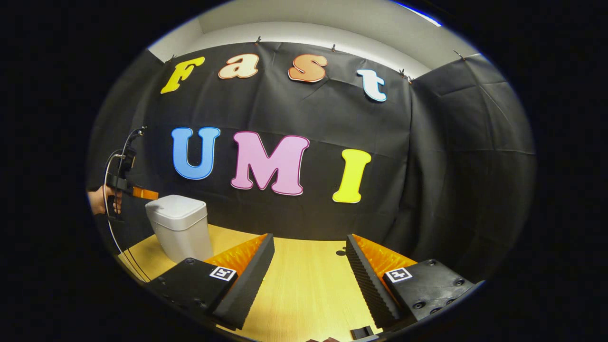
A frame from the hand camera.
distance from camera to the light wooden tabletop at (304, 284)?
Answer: around 43.7 centimeters
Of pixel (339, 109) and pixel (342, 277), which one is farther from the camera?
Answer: pixel (339, 109)
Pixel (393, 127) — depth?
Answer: around 72.5 centimeters
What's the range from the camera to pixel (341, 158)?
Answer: around 71.1 centimeters
